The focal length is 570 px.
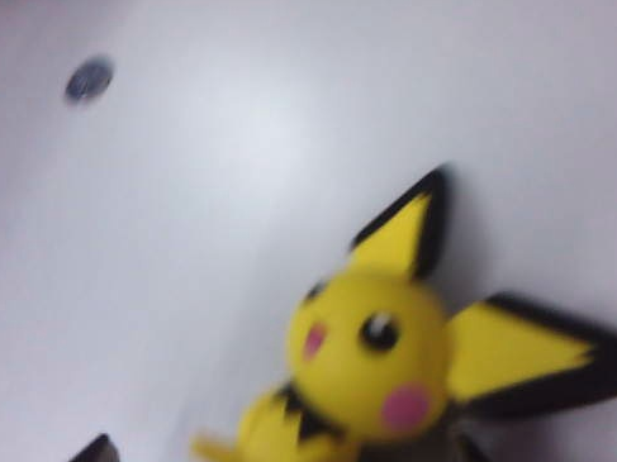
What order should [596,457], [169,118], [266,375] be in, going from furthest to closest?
[169,118] → [266,375] → [596,457]

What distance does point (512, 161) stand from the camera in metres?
0.13

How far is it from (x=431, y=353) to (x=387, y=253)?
0.080ft

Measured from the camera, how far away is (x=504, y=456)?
0.346 feet

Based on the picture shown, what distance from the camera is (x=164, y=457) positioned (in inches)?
5.25

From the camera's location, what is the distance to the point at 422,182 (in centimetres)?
12.3

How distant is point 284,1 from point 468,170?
0.295 feet

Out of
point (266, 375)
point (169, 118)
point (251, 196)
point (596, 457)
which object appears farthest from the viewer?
point (169, 118)

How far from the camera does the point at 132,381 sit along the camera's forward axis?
0.15 meters

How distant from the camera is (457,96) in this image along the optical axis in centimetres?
14.2

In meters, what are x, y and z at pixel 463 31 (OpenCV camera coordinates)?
(0.041, -0.053, 0.149)

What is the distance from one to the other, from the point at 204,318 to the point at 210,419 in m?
0.02

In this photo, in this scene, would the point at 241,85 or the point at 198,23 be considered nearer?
the point at 241,85

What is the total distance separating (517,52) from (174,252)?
4.04 inches

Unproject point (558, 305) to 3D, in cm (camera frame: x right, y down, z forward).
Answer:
(4.9, 1.5, 11.2)

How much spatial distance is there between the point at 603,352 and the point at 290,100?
4.18 inches

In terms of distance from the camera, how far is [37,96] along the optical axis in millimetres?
215

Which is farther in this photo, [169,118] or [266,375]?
[169,118]

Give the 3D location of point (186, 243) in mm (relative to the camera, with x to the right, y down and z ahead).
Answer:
(-33, 3, 157)

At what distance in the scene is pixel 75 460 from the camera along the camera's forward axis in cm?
8.9

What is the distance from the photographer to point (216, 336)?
0.14 meters

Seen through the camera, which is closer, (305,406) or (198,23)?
(305,406)
